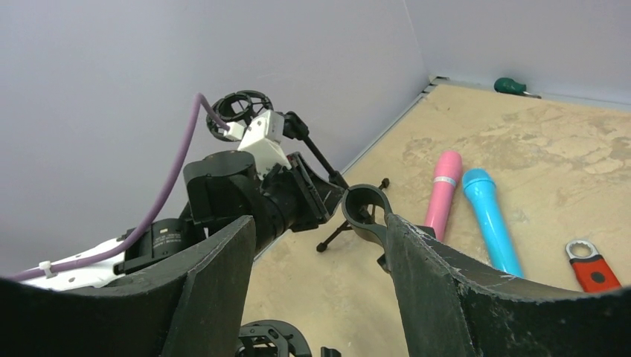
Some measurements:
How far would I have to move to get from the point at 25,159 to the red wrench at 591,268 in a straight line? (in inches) 31
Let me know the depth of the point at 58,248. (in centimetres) 55
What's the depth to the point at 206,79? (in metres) 0.58
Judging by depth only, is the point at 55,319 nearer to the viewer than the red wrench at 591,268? yes
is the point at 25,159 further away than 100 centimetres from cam no
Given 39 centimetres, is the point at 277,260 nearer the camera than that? no
